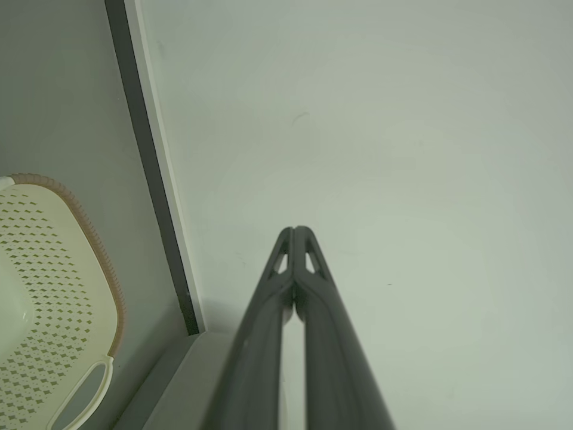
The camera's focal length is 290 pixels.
> How much distance separates the camera from the spot at <369, 88> in cm? Round it. Format: JSON
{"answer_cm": 48}
> camera to the spot at <165, 350> distance pls
Answer in cm. Round it. Format: JSON
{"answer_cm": 70}
> i need the depth for the spot at <462, 28>
Answer in cm. Round it. Format: JSON
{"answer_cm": 42}
> Please report the distance between the lens and the spot at <291, 26>. Answer in cm. Round it. Format: JSON
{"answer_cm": 47}
> Would you say the spot at <489, 159> sits under 100 centimetres away from the camera? Format: JSON
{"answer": true}
> Would you say the spot at <544, 35> lies more than 30 centimetres from where the camera is? Format: JSON
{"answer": true}
> Can you tell how far the spot at <479, 178> is from the camera in cm? Round it. Format: JSON
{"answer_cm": 49}
> Next, the distance between the spot at <165, 350> and the spot at <489, 159>. Answer in cm. Round it. Format: JSON
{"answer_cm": 80}
